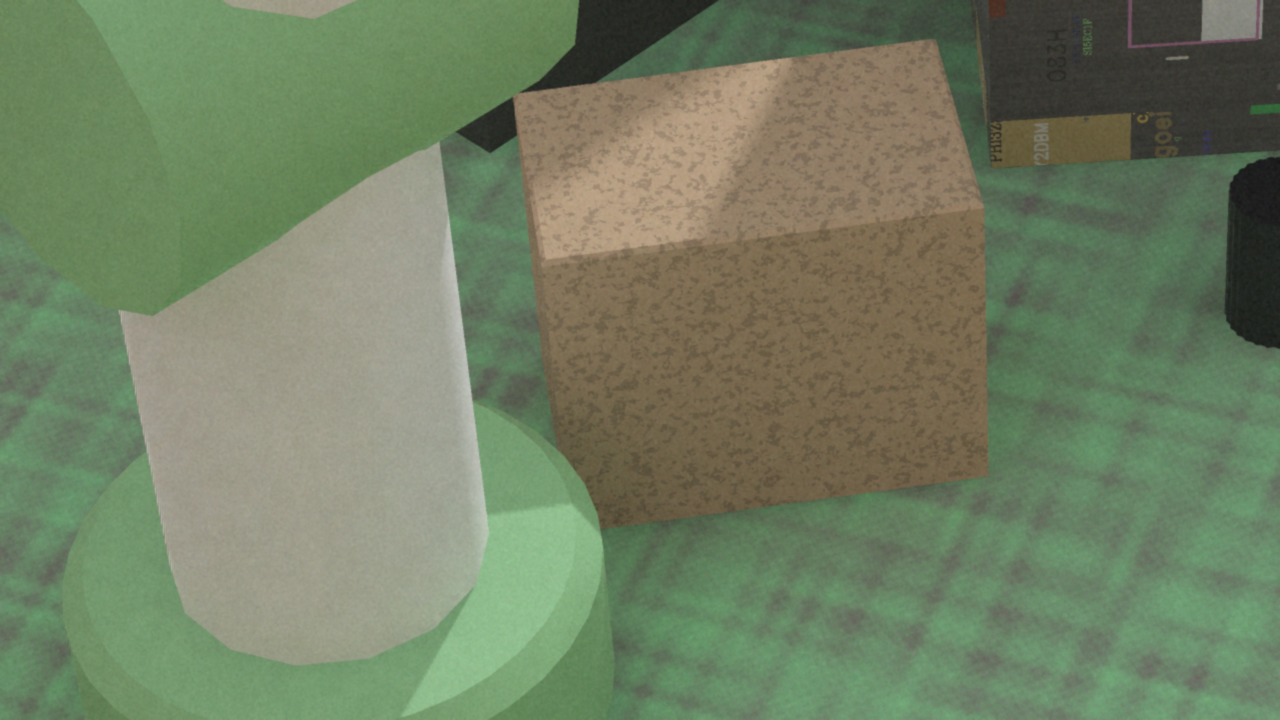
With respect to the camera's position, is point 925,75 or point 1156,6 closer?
point 925,75

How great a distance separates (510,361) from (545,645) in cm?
10.8

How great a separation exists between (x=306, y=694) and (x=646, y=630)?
0.247 feet

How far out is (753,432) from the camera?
2.372ft

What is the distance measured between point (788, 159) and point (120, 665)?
5.43 inches

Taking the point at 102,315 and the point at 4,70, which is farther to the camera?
the point at 102,315

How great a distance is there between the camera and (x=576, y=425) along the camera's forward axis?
28.22 inches

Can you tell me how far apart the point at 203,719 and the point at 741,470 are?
114 mm

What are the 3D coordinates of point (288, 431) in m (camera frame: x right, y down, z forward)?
(-0.052, 0.011, 0.634)

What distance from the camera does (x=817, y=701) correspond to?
0.702 metres

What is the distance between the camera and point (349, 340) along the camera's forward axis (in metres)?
0.626

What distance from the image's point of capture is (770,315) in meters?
0.706

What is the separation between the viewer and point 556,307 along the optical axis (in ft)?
2.292

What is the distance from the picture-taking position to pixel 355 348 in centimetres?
62.7

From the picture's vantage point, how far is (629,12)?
822 mm

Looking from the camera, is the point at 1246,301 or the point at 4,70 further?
the point at 1246,301

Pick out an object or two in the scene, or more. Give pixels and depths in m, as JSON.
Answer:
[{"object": "box", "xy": [758, 282], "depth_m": 0.701}]

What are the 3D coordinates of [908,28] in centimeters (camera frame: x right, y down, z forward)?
(5.2, -6.4, 83.0)
